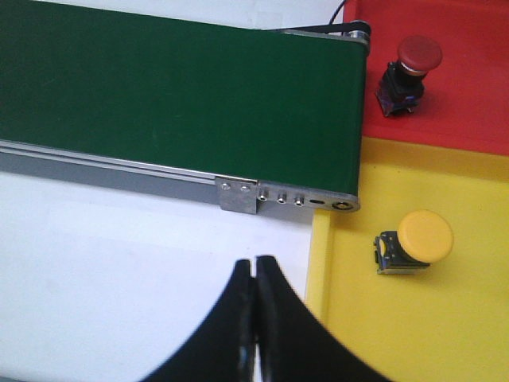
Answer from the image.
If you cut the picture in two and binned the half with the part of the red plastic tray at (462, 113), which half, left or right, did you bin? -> Right.
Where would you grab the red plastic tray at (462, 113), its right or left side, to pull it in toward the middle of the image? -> Left.
